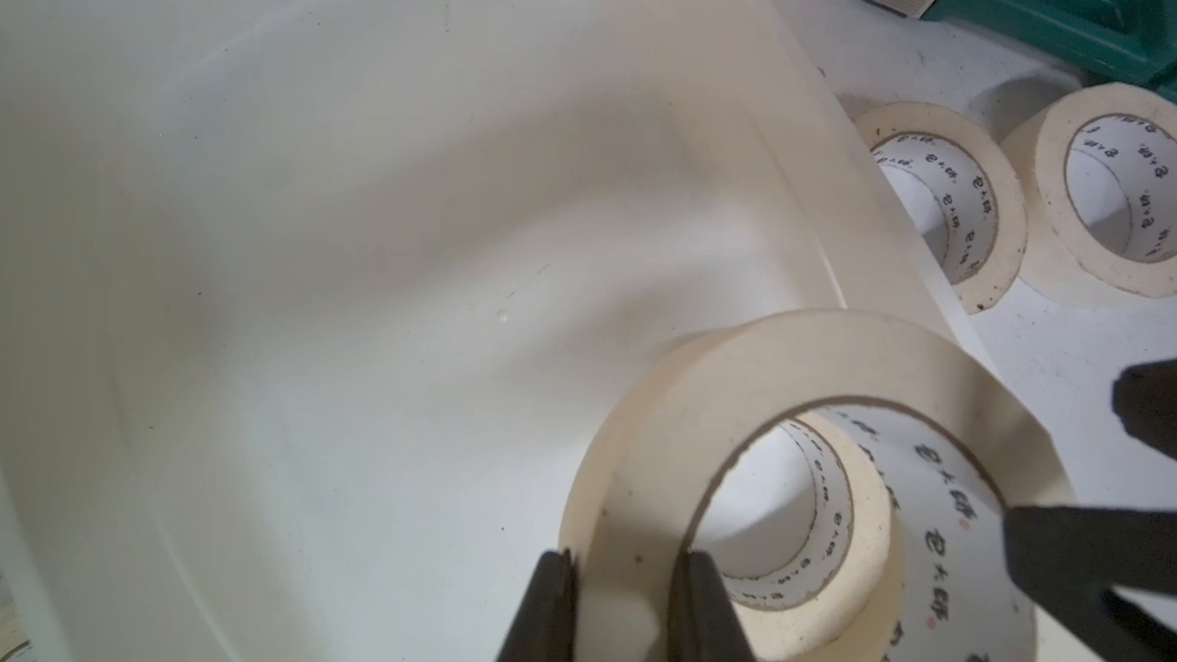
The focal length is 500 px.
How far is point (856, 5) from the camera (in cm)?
31.4
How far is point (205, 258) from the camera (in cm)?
26.4
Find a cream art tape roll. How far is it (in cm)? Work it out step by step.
Position in the image: (1112, 123)
Opposite edges: (1103, 85), (1136, 299)
Apparent span = √((1136 - 1103)² + (299 - 85)²) = 217 px
True span ≈ 11.5 cm
Depth = focal length × true span / apparent span = 500 × 11.5 / 217 = 26.5 cm
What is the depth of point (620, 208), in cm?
28.2
